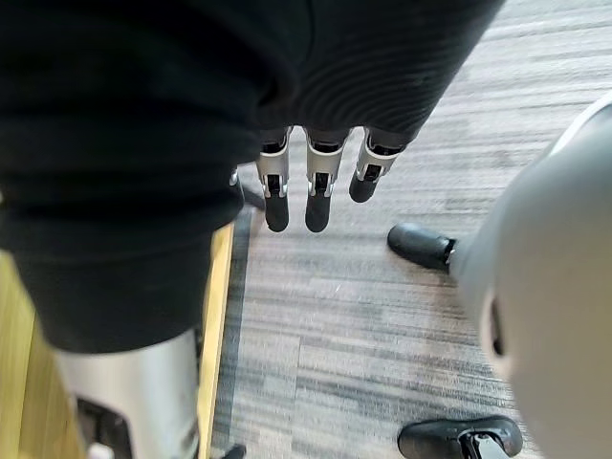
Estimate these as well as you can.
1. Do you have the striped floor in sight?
Yes.
